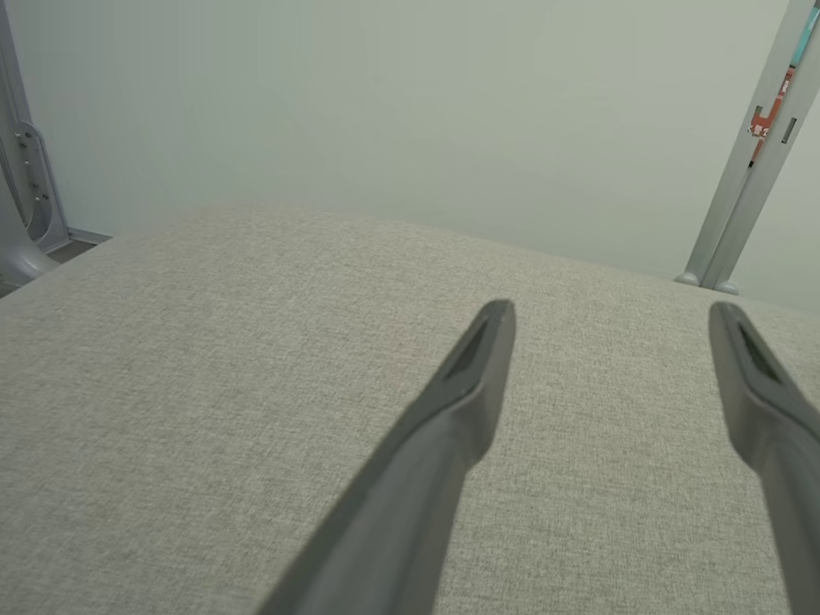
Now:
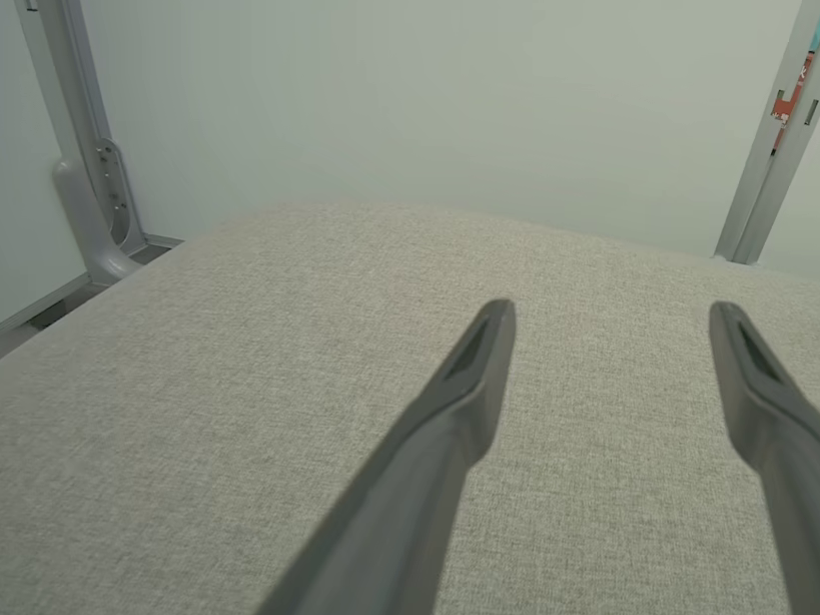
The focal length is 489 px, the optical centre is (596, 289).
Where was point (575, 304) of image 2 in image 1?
[528, 343]
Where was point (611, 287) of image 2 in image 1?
[571, 321]
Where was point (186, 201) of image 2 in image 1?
[114, 194]
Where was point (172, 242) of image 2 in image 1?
[99, 238]
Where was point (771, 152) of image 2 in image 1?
[747, 168]
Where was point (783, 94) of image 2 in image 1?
[761, 110]
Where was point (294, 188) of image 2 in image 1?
[235, 185]
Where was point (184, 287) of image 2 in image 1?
[62, 315]
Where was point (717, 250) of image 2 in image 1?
[688, 268]
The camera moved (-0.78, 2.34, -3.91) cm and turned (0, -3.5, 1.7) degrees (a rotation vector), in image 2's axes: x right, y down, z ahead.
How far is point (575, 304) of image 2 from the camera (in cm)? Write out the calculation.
Same point in image 1: (528, 343)
Lens distortion: small
Corrected for the turn = (528, 343) rotated by (0, 3.5, -1.7) degrees = (560, 344)
Shift in y = 344 - 304 = 40 px
Pixels from centre = 344 - 289 = 55 px
Depth = (focal length * move down - pixels from centre * move ahead) / shift = (489 * 2.34 - 55 * (-3.91)) / 40 = (1144.26 - (-215.05)) / 40 = 1359.31 / 40 = 34.0 cm
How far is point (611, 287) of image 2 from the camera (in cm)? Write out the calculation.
Same point in image 1: (571, 321)
Lens distortion: small
Corrected for the turn = (571, 321) rotated by (0, 3.5, -1.7) degrees = (602, 321)
Shift in y = 321 - 287 = 34 px
Pixels from centre = 321 - 289 = 32 px
Depth = (focal length * move down - pixels from centre * move ahead) / shift = (489 * 2.34 - 32 * (-3.91)) / 34 = (1144.26 - (-125.12)) / 34 = 1269.38 / 34 = 37.3 cm
